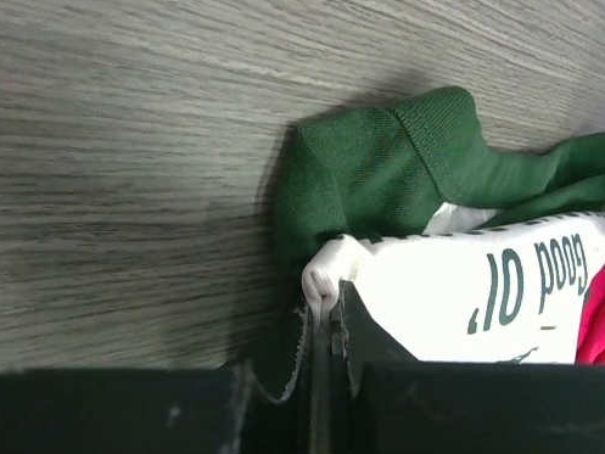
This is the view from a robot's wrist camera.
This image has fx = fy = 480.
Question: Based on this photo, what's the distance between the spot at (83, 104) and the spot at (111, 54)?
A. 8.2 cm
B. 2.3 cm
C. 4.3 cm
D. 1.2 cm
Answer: D

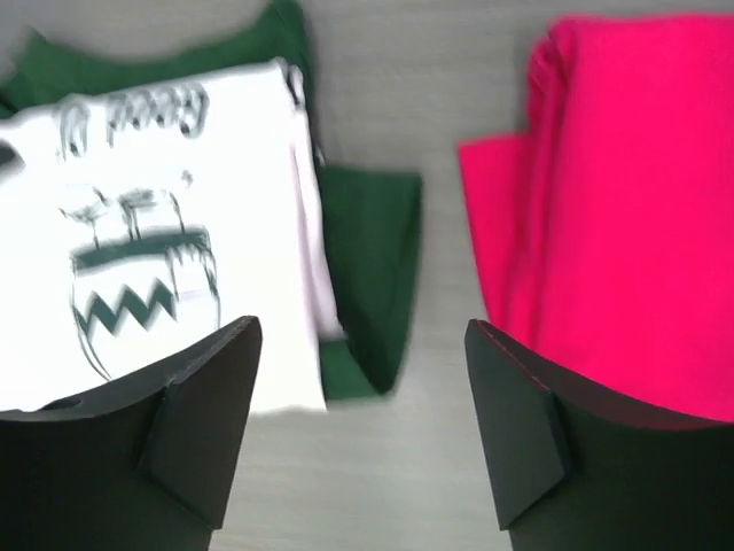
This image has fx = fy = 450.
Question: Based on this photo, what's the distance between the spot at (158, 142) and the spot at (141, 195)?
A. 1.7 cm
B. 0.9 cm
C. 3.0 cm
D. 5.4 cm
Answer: C

